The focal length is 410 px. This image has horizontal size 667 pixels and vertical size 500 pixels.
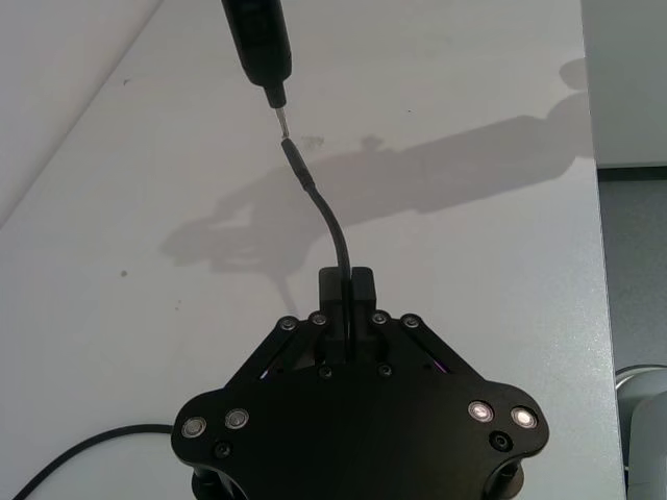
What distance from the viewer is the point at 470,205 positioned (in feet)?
0.797

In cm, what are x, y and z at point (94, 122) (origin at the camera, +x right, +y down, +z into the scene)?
(-22.3, -11.2, 37.7)

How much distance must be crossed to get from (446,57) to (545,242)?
0.178 meters

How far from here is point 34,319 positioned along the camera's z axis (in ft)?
0.866

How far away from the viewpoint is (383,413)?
0.104 m

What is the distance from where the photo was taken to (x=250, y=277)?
0.818 ft

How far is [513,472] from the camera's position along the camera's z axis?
9.8 centimetres

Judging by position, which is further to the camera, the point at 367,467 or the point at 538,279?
the point at 538,279

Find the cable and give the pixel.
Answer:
(331, 223)

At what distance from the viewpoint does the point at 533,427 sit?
3.98 inches

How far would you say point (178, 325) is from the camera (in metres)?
0.239

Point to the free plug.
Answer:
(293, 156)

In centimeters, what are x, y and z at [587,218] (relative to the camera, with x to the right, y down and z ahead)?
(13.9, -1.4, 22.4)

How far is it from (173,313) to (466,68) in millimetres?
270

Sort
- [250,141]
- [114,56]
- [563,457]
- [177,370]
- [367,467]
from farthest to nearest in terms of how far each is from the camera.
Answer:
[114,56] > [250,141] > [177,370] > [563,457] > [367,467]

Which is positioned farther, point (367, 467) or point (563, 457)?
point (563, 457)

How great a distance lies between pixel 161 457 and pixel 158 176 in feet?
0.667

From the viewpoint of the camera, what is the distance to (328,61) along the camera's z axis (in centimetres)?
35.0
